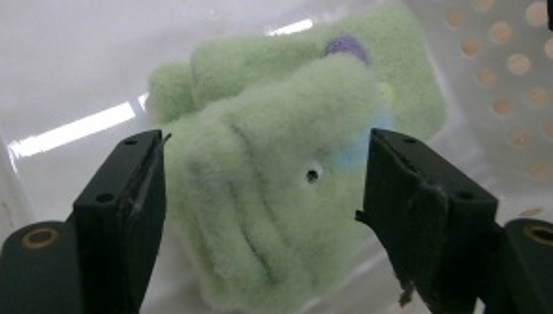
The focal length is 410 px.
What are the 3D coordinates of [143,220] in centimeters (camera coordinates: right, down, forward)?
(-2.5, 1.2, 7.4)

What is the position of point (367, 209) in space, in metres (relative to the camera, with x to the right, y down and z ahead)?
(0.021, 0.012, 0.098)

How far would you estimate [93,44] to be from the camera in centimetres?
15.3

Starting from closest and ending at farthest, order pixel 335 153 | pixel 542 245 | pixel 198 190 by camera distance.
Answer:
pixel 542 245, pixel 198 190, pixel 335 153

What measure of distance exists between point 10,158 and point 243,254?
93 mm

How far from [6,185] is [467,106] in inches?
7.94

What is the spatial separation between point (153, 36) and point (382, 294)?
14.1 centimetres

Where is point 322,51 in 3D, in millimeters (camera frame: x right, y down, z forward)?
(15, -35, 136)

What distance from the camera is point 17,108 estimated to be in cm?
14.1

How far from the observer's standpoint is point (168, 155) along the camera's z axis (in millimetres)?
112

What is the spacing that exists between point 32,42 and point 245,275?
117 millimetres

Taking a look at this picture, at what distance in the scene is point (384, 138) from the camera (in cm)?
9.2

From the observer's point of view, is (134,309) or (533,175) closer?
(134,309)

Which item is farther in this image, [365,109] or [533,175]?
[533,175]

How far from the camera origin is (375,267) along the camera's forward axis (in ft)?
0.597

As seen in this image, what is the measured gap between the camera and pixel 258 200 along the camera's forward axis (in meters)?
0.110

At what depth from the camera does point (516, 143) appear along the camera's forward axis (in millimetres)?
195

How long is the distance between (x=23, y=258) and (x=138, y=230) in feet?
0.063

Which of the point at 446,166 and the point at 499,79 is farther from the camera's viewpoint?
the point at 499,79

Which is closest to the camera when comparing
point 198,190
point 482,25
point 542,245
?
point 542,245

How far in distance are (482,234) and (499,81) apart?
5.58 inches

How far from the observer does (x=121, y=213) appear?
0.065 metres

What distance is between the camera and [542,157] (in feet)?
0.617
